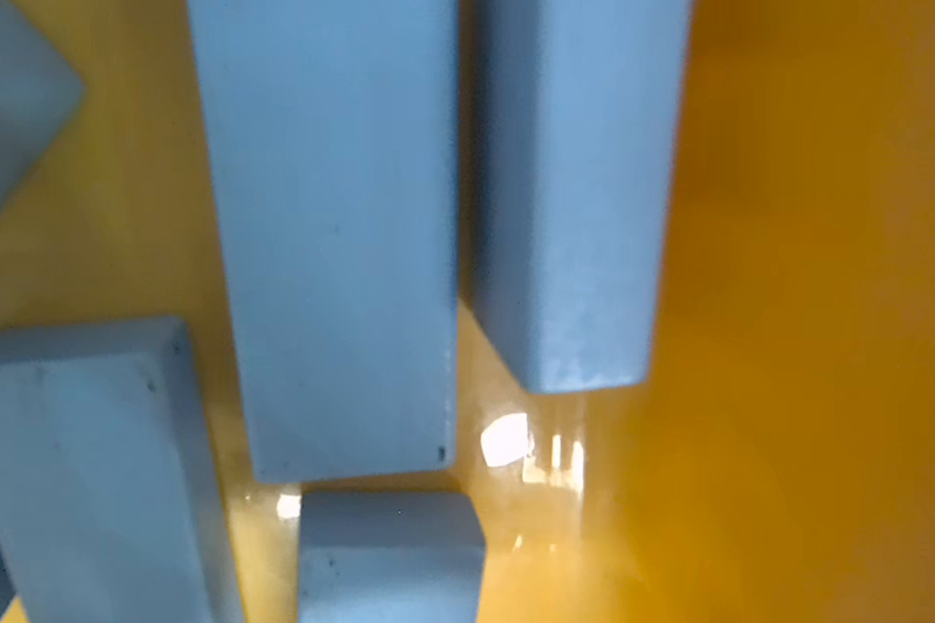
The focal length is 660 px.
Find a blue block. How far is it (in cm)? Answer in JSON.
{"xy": [324, 14], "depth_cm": 6.6}
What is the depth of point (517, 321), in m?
0.07
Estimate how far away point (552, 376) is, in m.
0.07
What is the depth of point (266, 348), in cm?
8.1
